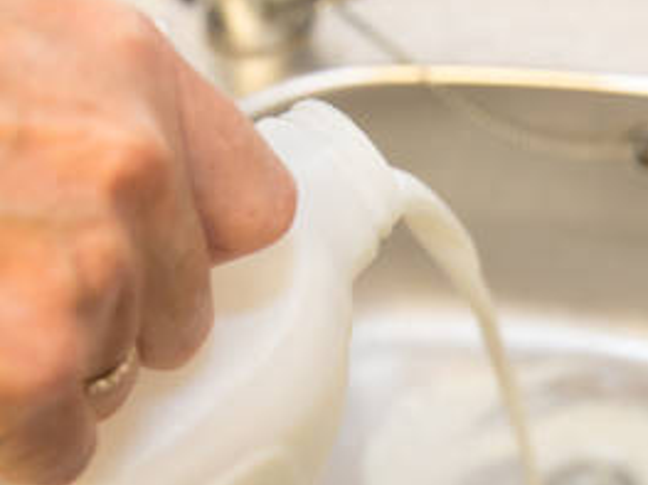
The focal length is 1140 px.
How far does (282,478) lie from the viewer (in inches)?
15.0

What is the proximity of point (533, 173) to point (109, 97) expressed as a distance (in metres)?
0.40

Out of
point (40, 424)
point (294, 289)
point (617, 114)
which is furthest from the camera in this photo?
point (617, 114)

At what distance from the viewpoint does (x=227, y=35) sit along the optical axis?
24.1 inches

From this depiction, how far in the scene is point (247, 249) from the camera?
0.33 m

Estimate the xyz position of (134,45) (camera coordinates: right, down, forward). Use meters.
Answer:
(-0.05, -0.05, 0.30)

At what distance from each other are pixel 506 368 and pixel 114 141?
1.04ft

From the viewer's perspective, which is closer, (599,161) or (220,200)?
(220,200)

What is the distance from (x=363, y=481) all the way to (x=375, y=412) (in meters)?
0.05

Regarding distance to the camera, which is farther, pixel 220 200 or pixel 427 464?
pixel 427 464

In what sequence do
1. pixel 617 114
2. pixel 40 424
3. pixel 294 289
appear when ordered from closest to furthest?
pixel 40 424 < pixel 294 289 < pixel 617 114

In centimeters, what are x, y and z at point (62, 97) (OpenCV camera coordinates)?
(-6, -3, 28)

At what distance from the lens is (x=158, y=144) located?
10.9 inches

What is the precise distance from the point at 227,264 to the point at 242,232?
0.15 ft

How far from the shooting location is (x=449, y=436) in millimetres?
665

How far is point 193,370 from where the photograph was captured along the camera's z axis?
1.17ft

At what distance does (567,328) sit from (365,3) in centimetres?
23

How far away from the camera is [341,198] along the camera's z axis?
389 mm

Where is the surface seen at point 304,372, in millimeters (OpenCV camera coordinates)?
(-6, 42, 371)

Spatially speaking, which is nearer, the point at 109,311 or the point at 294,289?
the point at 109,311

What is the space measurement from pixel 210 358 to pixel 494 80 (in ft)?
0.98

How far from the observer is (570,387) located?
67 centimetres

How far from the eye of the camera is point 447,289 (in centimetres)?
70
